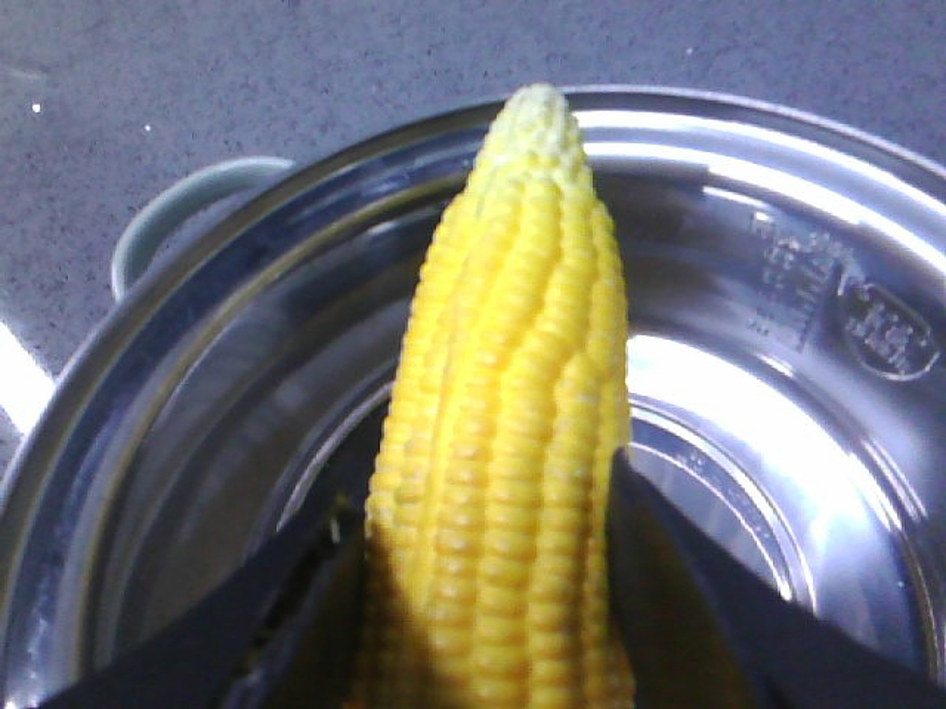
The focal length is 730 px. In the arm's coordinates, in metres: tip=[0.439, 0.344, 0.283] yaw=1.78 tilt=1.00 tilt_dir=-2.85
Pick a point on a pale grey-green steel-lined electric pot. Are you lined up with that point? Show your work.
Pale grey-green steel-lined electric pot: pixel (784, 235)
Spot straight below the gripper: (487, 537)
Gap right in the image ≈ 0.075 m
Gap up in the image ≈ 0.089 m
Image right, in the arm's axes = (cos(yaw), sin(yaw)) = (cos(1.78), sin(1.78)) = (-0.208, 0.978)
Image up, in the arm's axes = (-sin(yaw), cos(yaw)) = (-0.978, -0.208)
Move = gap right * image right + gap up * image up = 0.075 * (-0.208, 0.978) + 0.089 * (-0.978, -0.208) = (-0.103, 0.055) m
New position = tip + move = (0.439, 0.344) + (-0.103, 0.055) = (0.336, 0.399) m
Distance to move = sqrt((-0.103)^2 + 0.055^2) = 0.117 m
Lined up (within 0.02 m)? 0.117 >= 0.02, so no
